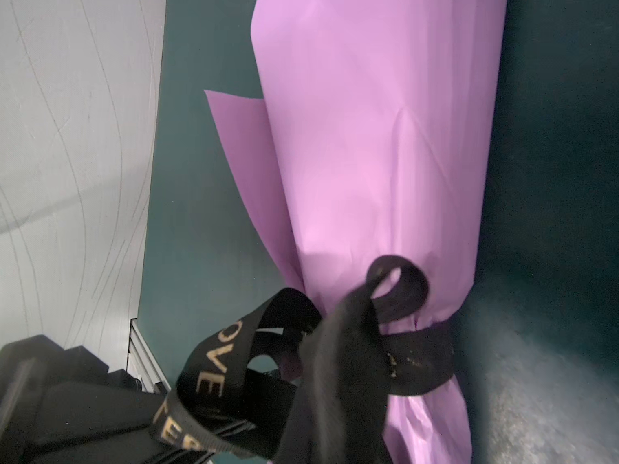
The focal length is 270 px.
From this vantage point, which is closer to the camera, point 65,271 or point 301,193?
point 301,193

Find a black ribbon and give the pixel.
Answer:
(401, 355)

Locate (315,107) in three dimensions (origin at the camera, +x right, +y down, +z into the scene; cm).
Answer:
(0.3, -5.7, 13.2)

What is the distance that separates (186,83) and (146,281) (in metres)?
0.367

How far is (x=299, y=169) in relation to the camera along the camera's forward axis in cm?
14.5

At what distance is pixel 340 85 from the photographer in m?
0.122

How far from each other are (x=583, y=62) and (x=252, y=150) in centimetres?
16.4

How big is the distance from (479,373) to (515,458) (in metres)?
0.034

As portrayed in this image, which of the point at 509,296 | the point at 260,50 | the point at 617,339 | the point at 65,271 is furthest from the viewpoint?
the point at 65,271

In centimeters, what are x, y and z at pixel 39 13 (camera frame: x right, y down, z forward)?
(-45.3, -34.4, 46.4)

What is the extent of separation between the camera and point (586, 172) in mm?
113

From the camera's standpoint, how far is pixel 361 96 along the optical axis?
0.116m

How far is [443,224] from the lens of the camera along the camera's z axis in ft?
0.375

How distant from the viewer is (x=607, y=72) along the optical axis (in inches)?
4.31

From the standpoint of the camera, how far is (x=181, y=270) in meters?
0.428

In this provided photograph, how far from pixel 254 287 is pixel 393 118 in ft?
0.713

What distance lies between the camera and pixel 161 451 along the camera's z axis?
0.392 ft

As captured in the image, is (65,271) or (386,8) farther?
(65,271)
